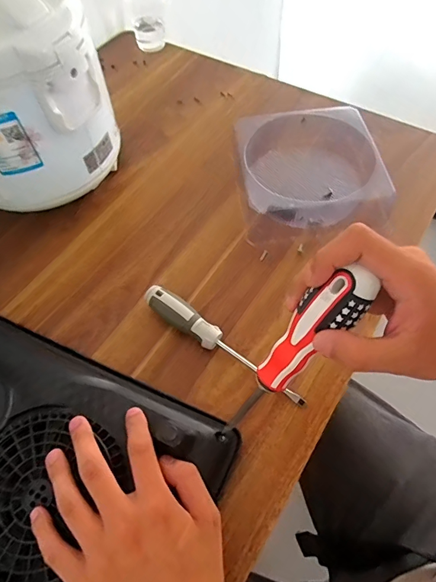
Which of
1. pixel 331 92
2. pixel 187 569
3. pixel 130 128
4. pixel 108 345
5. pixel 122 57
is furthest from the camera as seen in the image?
pixel 331 92

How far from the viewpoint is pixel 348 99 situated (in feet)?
4.948

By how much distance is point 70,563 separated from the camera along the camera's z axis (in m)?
0.263

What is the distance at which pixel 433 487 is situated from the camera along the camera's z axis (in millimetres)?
470

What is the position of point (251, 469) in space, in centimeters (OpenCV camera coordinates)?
(2.9, 15.3, 34.9)

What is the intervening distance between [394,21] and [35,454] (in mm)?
1447

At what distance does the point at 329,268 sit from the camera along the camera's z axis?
236 millimetres

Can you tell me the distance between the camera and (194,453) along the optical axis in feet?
1.051

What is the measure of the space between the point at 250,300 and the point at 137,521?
24.1 cm

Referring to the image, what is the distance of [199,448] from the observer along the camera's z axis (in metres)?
0.323

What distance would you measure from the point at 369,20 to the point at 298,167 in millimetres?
1000

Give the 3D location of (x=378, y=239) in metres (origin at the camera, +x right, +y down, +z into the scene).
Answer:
(0.089, -0.028, 0.227)

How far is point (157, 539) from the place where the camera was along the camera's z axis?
26.3cm

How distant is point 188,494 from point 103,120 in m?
0.404

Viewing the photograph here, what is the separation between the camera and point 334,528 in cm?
48.8

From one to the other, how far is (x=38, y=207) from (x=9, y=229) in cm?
4.5

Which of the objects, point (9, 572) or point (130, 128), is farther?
point (130, 128)

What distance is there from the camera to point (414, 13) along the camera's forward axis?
116.9 cm

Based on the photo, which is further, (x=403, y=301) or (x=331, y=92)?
(x=331, y=92)

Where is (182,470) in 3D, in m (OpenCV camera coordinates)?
(-0.026, 0.132, 0.301)

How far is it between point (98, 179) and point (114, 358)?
0.225 meters

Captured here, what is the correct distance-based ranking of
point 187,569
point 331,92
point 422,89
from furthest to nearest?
point 331,92
point 422,89
point 187,569

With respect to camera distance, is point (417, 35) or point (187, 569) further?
point (417, 35)
